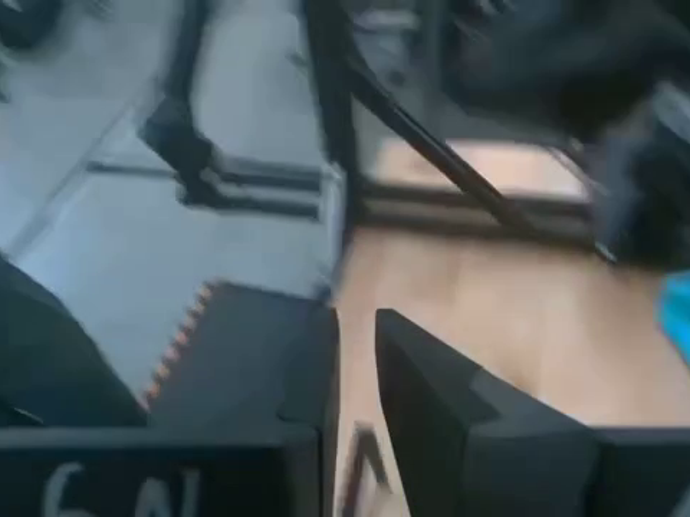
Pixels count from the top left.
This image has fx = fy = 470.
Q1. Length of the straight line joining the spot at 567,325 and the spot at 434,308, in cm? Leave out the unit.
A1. 14.0

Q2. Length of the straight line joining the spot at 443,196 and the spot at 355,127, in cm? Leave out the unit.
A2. 16.7

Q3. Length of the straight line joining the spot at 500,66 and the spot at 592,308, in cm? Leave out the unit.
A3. 41.8

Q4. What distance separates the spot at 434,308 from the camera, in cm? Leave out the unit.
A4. 55.4

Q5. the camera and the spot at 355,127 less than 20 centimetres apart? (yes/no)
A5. No

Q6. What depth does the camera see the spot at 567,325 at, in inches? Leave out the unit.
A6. 20.7

